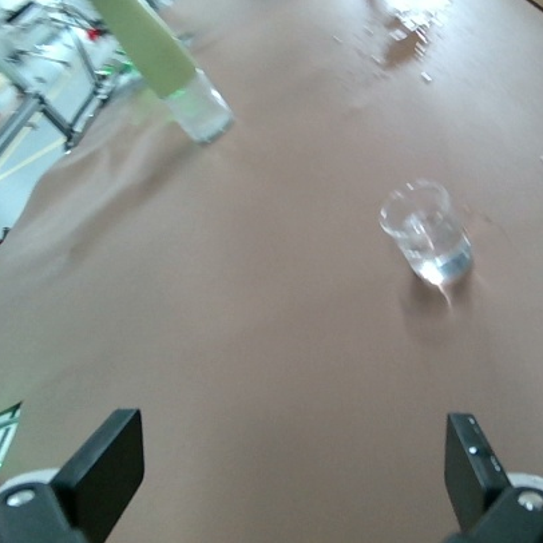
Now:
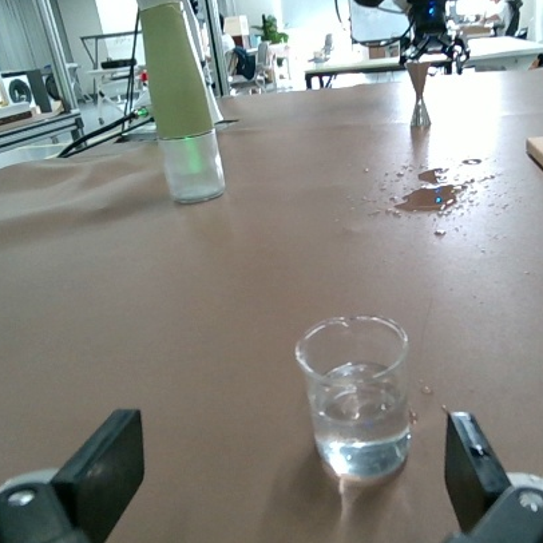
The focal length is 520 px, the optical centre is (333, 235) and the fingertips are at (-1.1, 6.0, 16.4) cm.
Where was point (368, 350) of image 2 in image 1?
[422, 205]
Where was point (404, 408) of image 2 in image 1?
[458, 228]
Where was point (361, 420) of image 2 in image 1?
[436, 246]
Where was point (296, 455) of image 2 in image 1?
[404, 283]
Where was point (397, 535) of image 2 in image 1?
[485, 300]
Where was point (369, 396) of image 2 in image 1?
[435, 231]
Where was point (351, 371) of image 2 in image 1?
[417, 221]
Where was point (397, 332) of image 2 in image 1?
[437, 188]
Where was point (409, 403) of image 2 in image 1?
[461, 223]
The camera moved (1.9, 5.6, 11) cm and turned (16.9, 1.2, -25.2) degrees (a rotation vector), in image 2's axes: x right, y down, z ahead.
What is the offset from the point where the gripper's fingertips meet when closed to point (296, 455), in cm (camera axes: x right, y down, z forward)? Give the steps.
In image 1: (404, 283)
Lens distortion: small
With the camera's turn undone = (404, 283) rotated by (-16.9, -1.2, 25.2) degrees = (334, 468)
Disparity in x = 334 - 296 = 38 px
Pixels from centre = 334 - 333 = 1 px
Depth = (focal length * move right - pixels from centre * move ahead) / disparity = (520 * 1.9 - 1 * 11) / 38 = (988 - 11) / 38 = 977 / 38 = 25.7 cm
Right of the camera = (x - centre x) * depth / focal length = (296 - 333) * 25.7 / 520 = -1.8 cm
Down from the camera = (y - centre y) * depth / focal length = (455 - 235) * 25.7 / 520 = 10.9 cm
From the fingertips = (right, down, depth) - fingertips = (-1.8, 10.9, 25.7) - (-1.1, 6.0, 16.4) = (-0.7, 4.9, 9.3) cm
Would closing now pinch that exact spot? no
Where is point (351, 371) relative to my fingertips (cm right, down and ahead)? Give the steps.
In image 1: (417, 221)
Lens distortion: small
With the camera's turn undone = (417, 221) rotated by (-16.9, -1.2, 25.2) degrees = (373, 410)
Disparity in y = 410 - 371 = 39 px
Pixels from centre = 410 - 235 = 175 px
Depth = (focal length * move down - pixels from centre * move ahead) / disparity = (520 * 5.6 - 175 * 11) / 39 = (2912 - 1925) / 39 = 987 / 39 = 25.3 cm
Right of the camera = (x - centre x) * depth / focal length = (351 - 333) * 25.3 / 520 = 0.9 cm
Down from the camera = (y - centre y) * depth / focal length = (371 - 235) * 25.3 / 520 = 6.6 cm
From the fingertips = (right, down, depth) - fingertips = (0.9, 6.6, 25.3) - (-1.1, 6.0, 16.4) = (2.0, 0.6, 8.9) cm
Would closing now pinch that exact spot? no
